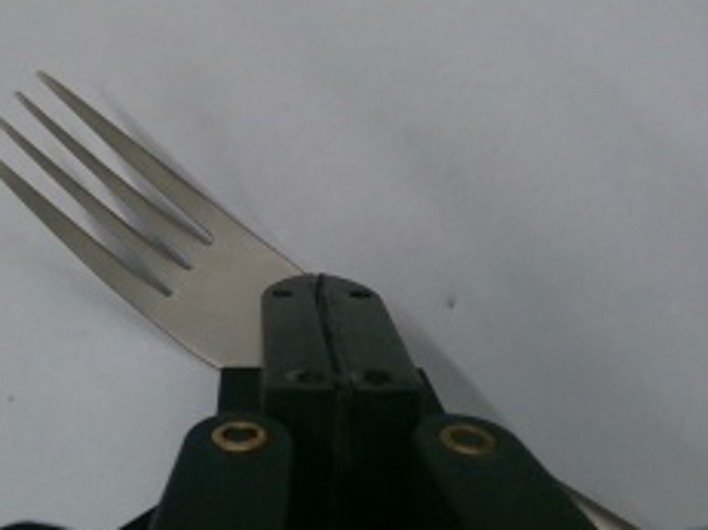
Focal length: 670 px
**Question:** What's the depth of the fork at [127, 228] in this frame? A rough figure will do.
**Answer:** 11 centimeters

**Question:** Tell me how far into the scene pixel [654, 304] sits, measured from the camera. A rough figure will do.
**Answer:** 12 centimeters

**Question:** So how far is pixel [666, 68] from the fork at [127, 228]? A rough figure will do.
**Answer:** 10 centimeters

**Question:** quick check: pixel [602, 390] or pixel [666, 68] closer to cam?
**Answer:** pixel [602, 390]

